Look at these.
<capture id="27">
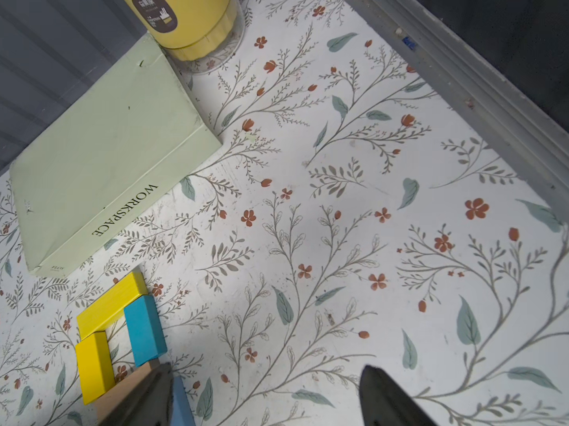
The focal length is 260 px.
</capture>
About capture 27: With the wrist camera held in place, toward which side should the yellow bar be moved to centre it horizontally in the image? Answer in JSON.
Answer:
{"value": "right"}
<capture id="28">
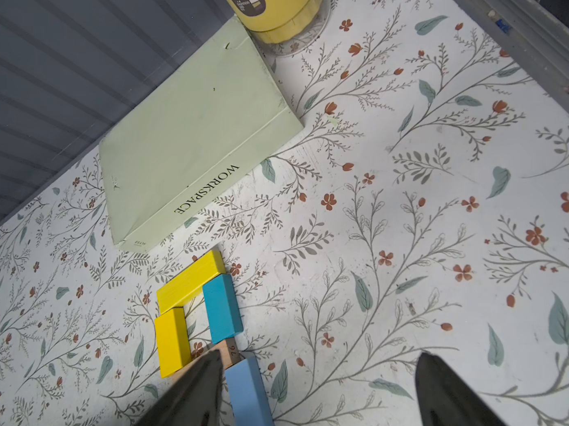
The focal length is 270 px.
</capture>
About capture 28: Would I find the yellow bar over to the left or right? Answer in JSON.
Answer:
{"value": "left"}
